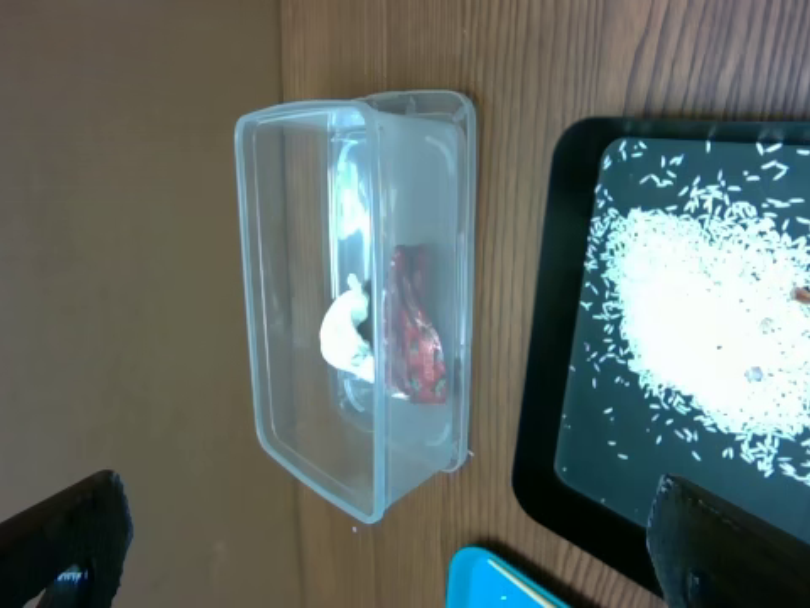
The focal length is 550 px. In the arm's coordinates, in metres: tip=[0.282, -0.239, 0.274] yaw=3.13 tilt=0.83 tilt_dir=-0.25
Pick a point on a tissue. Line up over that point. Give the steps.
Tissue: pixel (345, 331)
Where the gripper would land: (786, 277)
Gap right in the picture: about -0.335 m
Gap up in the picture: about -0.104 m
Picture right, in the arm's axes = (cos(yaw), sin(yaw)) = (cos(3.13), sin(3.13)) = (-1.000, 0.012)
Picture up, in the arm's axes = (-sin(yaw), cos(yaw)) = (-0.012, -1.000)
Move = gap right * picture right + gap up * picture up = -0.335 * (-1.000, 0.012) + (-0.104) * (-0.012, -1.000) = (0.336, 0.100) m
Goal = tip + move = (0.282, -0.239) + (0.336, 0.100) = (0.618, -0.139) m
Distance to move = sqrt(0.336^2 + 0.100^2) = 0.351 m
Lined up before moving (within 0.02 m)? 0.351 >= 0.02, so no
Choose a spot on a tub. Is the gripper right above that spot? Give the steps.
Tub: pixel (275, 254)
Where the gripper would land: (786, 277)
Gap right in the picture: about -0.385 m
Gap up in the picture: about -0.029 m, ignoring height (the point only appears above the landing spot because of the viewpoint)
Picture right, in the arm's axes = (cos(yaw), sin(yaw)) = (cos(3.13), sin(3.13)) = (-1.000, 0.012)
Picture up, in the arm's axes = (-sin(yaw), cos(yaw)) = (-0.012, -1.000)
Move = gap right * picture right + gap up * picture up = -0.385 * (-1.000, 0.012) + (-0.029) * (-0.012, -1.000) = (0.385, 0.024) m
Goal = tip + move = (0.282, -0.239) + (0.385, 0.024) = (0.667, -0.215) m
Distance to move = sqrt(0.385^2 + 0.024^2) = 0.386 m
Lined up (within 0.02 m)? 0.386 >= 0.02, so no
